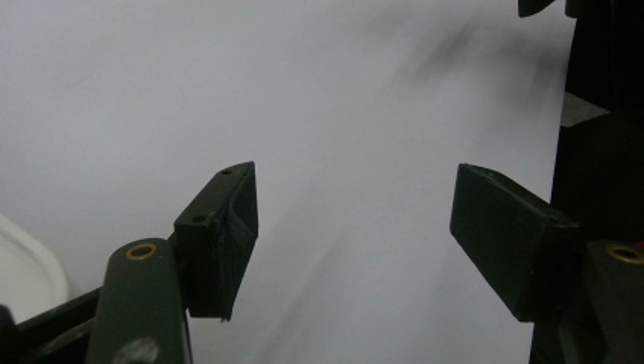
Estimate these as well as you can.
Along the camera's viewing axis, the spot at (97, 182) is 188 mm out.
Along the camera's viewing axis, the spot at (227, 311) is 77 mm out.
Along the camera's viewing axis, the spot at (547, 126) is 279 mm out.
Along the camera's viewing axis, the spot at (52, 100) is 218 mm out.
Along the camera's viewing axis, the spot at (360, 34) is 319 mm out.
Along the camera's viewing axis, the spot at (192, 238) is 71 mm out.
The estimated depth of the spot at (327, 348) from the camera is 157 mm.
